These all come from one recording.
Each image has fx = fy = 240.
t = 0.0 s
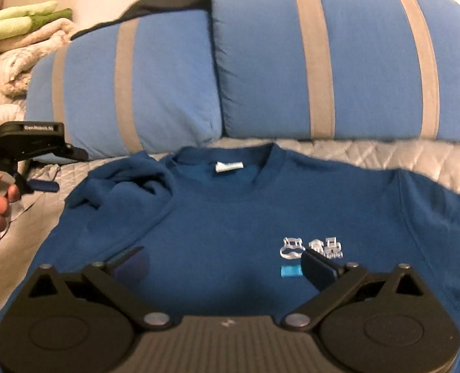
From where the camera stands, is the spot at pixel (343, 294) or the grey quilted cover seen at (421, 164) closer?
The nearer one is the spot at pixel (343, 294).
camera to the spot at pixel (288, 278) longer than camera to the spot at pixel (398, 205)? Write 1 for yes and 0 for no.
0
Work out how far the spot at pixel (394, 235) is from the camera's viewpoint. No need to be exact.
Maybe 21 centimetres.
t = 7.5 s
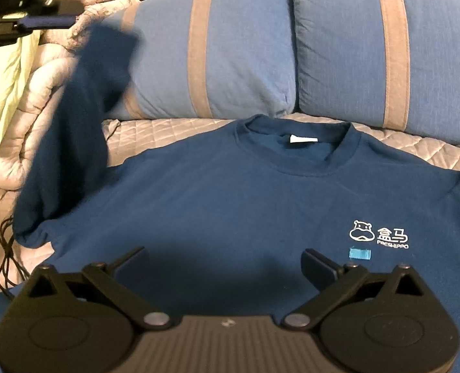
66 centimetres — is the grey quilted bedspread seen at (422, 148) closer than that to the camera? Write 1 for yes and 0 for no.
1
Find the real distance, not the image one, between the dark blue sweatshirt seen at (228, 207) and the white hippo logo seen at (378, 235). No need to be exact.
Roughly 16 centimetres in a straight line.
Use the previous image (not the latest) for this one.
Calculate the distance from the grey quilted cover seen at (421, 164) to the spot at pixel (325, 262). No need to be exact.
Just about 32 centimetres.
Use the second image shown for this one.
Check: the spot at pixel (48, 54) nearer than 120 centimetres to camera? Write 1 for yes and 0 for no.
1
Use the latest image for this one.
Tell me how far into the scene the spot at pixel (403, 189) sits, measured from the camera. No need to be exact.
Looks like 23 centimetres.
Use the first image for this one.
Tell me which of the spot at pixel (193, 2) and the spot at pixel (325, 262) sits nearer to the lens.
The spot at pixel (325, 262), by the look of it.
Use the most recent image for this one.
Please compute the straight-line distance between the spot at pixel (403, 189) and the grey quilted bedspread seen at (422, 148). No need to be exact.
15 centimetres or so.
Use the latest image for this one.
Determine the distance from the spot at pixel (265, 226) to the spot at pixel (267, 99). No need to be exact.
Around 29 centimetres, point to point.
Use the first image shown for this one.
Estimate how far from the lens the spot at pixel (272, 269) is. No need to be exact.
It's roughly 21 centimetres from the lens.
